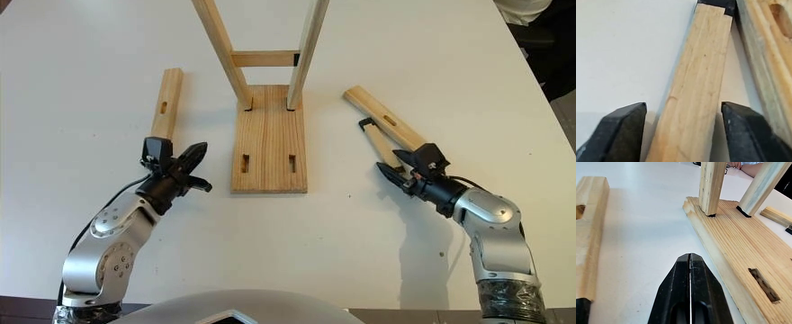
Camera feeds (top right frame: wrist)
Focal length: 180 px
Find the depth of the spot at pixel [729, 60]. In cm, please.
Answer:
approx. 12.6 centimeters
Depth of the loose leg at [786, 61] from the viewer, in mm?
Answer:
approx. 91 millimeters
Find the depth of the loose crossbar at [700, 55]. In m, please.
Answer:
approx. 0.111 meters
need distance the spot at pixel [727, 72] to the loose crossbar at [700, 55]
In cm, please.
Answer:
approx. 2.3 centimeters
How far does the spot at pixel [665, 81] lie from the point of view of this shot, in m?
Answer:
approx. 0.114 meters
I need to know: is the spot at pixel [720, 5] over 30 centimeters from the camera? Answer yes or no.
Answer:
no
